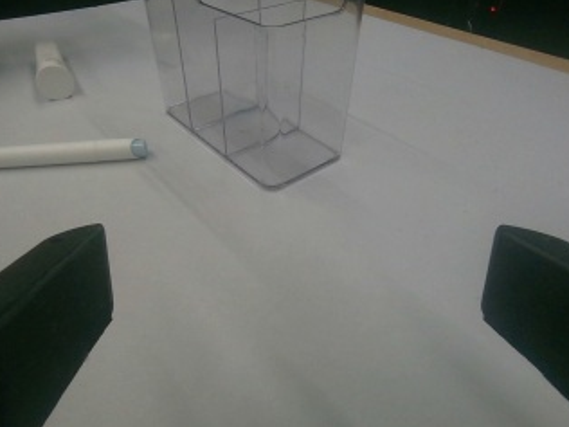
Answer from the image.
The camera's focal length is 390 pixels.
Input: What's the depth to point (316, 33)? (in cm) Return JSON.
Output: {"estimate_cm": 17.6}
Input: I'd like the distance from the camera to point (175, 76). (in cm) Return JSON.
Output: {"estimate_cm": 24.4}
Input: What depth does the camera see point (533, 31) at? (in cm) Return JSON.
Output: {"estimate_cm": 169.2}
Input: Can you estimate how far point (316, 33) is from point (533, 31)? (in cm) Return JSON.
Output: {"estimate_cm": 194.4}
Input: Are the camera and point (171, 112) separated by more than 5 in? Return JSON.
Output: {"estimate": true}
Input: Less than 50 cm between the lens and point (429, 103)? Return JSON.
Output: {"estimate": true}
